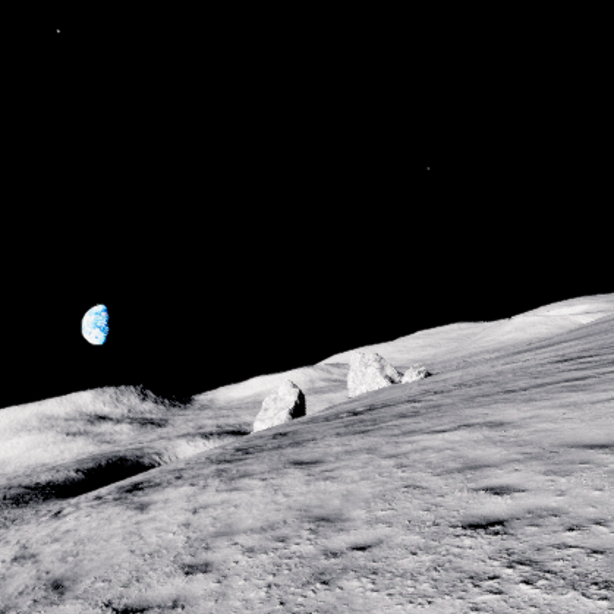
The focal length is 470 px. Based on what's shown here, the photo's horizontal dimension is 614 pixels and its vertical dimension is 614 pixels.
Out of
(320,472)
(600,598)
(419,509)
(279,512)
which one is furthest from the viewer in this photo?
(320,472)

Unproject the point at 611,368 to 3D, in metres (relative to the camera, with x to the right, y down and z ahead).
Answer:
(8.05, 1.83, 13.60)

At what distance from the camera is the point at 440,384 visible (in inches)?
917

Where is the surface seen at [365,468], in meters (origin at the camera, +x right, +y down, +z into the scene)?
(1.08, 3.18, 8.90)

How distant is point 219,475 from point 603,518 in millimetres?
9329

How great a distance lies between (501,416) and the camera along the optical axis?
10.6 metres

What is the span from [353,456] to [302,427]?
1017 cm

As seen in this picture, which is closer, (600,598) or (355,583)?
(600,598)

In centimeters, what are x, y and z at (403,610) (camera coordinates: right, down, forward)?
(82, 263, 387)

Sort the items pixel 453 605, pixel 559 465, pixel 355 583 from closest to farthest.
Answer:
pixel 453 605, pixel 355 583, pixel 559 465

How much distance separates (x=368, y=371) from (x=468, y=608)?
54923 mm

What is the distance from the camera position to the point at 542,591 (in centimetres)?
377

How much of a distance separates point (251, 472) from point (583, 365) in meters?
11.1

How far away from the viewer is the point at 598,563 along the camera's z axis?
4.02m

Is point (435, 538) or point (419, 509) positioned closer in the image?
point (435, 538)

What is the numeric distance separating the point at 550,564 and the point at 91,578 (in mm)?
6036

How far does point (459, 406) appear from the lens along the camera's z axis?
44.4 ft

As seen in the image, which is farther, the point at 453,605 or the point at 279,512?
the point at 279,512

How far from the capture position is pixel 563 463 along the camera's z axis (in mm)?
6629

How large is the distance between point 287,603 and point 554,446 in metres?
5.07

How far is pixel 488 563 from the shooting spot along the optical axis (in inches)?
172

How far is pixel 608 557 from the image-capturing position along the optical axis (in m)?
4.08

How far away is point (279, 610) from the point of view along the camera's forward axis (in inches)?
167
